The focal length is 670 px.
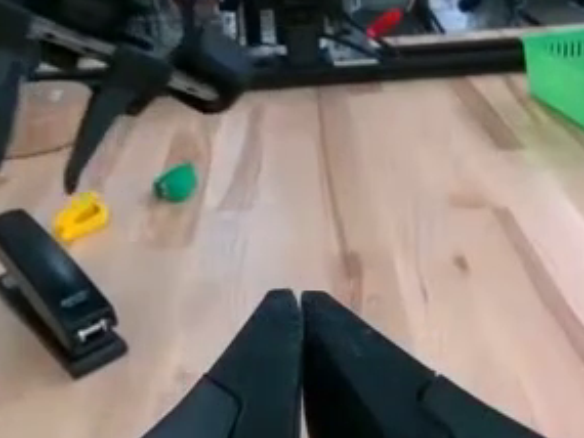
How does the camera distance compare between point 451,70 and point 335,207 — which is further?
point 451,70

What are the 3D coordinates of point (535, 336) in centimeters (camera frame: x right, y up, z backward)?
(12.6, -6.1, -35.6)

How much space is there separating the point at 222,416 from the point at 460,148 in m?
0.536

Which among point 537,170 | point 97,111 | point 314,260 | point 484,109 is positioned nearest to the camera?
point 97,111

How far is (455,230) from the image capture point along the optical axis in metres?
0.456

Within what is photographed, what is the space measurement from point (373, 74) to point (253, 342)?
0.694m

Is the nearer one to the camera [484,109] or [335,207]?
[335,207]

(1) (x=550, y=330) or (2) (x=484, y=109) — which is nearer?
(1) (x=550, y=330)

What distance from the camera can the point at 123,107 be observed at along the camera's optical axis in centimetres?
32.7

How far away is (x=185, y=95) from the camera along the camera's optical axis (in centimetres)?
37.1

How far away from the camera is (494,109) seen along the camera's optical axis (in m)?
0.656

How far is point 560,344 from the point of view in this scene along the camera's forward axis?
1.145 feet

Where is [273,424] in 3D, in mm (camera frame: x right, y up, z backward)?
(-2, -20, -65)

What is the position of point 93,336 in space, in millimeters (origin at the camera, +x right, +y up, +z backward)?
(-103, -61, -342)

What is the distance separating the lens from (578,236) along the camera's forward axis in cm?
44.0

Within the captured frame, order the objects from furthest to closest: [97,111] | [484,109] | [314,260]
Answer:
[484,109]
[314,260]
[97,111]

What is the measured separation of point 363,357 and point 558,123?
0.587m

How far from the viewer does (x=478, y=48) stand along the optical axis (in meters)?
0.783

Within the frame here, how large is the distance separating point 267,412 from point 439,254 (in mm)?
374

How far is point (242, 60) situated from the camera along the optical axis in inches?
14.19

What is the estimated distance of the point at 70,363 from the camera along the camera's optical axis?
341 mm

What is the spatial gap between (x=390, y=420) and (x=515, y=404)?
27.1 cm
